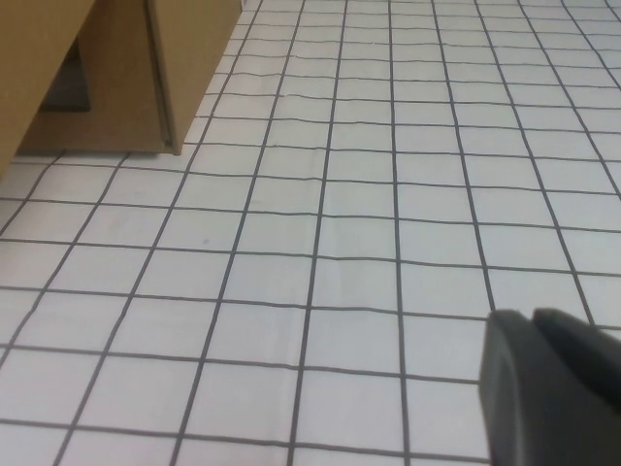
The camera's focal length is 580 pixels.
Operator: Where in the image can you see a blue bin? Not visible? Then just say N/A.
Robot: N/A
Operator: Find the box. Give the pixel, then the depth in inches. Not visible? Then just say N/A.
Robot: (147, 68), 14.8 in
